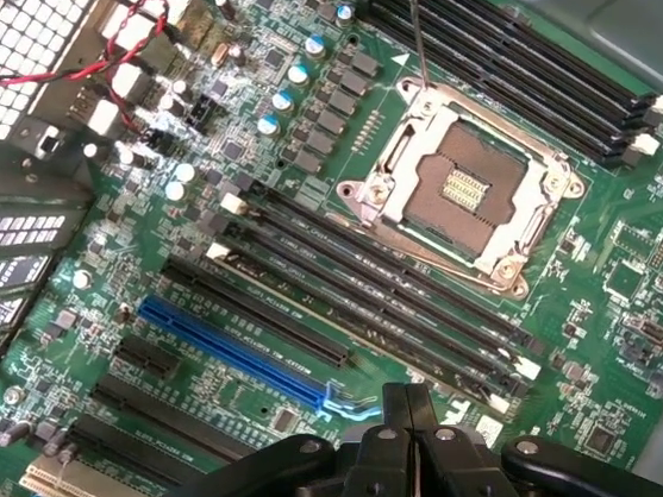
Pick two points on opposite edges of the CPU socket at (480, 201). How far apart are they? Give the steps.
Actual size ≈ 8.5 cm
Edge pixels: (384, 148), (542, 235)
Apparent size = √((542 − 384)² + (235 − 148)²) = 180 px
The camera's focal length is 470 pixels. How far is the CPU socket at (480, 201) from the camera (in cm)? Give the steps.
Depth = focal length × actual size / apparent size = 470 × 8.5 / 180 = 22.2 cm
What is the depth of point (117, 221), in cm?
21.1
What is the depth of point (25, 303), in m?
0.203
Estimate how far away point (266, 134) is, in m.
0.211
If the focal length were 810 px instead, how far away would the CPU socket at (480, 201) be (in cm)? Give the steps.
Depth = focal length × actual size / apparent size = 810 × 8.5 / 180 = 38.2 cm
